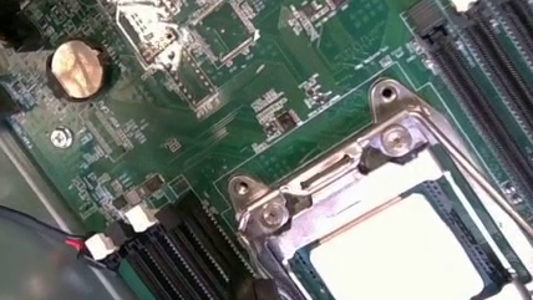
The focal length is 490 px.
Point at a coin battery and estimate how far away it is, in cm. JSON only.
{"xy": [76, 72], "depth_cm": 16.9}
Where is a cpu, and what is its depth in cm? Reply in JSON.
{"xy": [400, 265], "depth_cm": 15.3}
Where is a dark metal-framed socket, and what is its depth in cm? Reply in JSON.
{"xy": [384, 148], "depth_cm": 14.7}
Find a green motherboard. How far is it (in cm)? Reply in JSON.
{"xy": [191, 16], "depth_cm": 15.8}
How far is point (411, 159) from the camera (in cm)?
14.5
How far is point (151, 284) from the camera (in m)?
0.185
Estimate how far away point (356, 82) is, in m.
0.150
